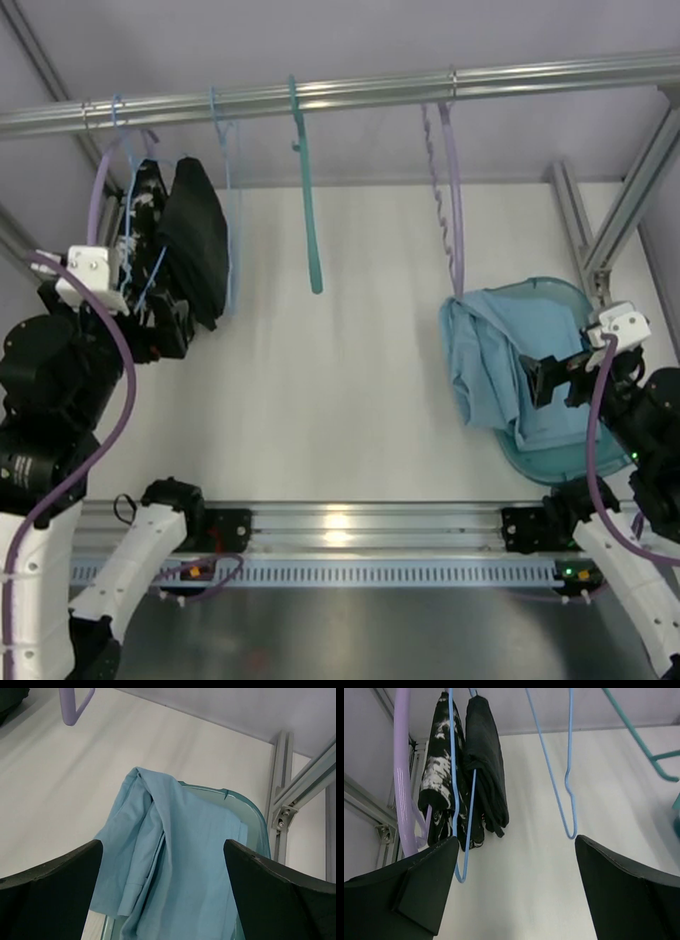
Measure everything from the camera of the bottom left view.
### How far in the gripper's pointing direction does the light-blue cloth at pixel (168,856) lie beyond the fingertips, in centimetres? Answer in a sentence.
Along the tool axis, the light-blue cloth at pixel (168,856) sits beyond the tool tip by 6.2 centimetres.

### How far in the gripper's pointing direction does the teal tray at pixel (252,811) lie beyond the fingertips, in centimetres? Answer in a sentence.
Along the tool axis, the teal tray at pixel (252,811) sits beyond the tool tip by 18.7 centimetres.

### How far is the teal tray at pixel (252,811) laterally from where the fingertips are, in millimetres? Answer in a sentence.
The sideways correction needed to align the end effector with the teal tray at pixel (252,811) is 171 millimetres to the right.

